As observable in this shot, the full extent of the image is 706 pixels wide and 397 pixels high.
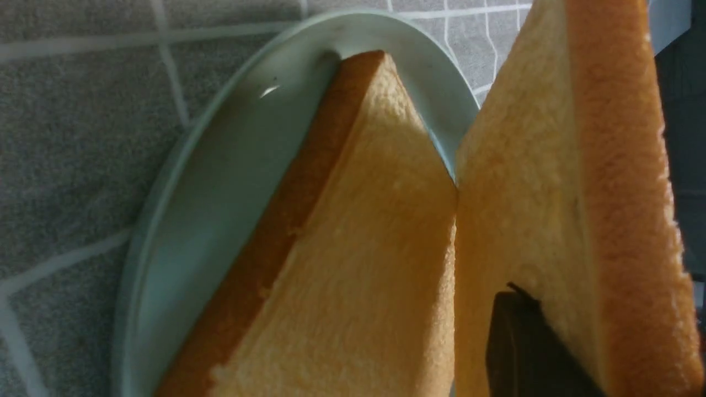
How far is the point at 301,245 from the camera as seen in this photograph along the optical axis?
121mm

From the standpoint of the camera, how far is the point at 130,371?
0.314 feet

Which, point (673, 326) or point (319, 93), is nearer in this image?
point (673, 326)

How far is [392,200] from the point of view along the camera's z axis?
154 mm

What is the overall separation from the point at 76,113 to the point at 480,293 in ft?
0.360

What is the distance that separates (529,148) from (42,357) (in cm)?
10.2

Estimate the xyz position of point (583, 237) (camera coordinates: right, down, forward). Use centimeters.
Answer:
(3.7, 0.5, 8.2)

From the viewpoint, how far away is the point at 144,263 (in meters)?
0.096

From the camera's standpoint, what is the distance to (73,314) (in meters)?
0.090

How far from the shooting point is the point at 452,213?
0.187 m

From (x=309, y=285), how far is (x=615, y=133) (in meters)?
0.075

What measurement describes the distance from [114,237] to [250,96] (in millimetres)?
46

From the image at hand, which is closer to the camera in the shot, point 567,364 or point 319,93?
point 567,364

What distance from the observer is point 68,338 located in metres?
0.089

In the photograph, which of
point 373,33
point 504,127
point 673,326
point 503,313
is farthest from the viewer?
point 373,33

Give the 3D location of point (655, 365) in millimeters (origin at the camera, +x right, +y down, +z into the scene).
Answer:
(44, 24, 73)

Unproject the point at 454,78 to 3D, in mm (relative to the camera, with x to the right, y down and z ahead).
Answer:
(38, -50, 196)

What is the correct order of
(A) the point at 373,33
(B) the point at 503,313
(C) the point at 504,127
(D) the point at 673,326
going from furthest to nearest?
(A) the point at 373,33 > (C) the point at 504,127 > (B) the point at 503,313 > (D) the point at 673,326

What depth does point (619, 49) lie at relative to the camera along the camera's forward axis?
86 millimetres

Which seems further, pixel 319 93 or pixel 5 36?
pixel 319 93

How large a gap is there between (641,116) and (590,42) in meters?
0.016

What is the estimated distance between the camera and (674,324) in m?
0.074
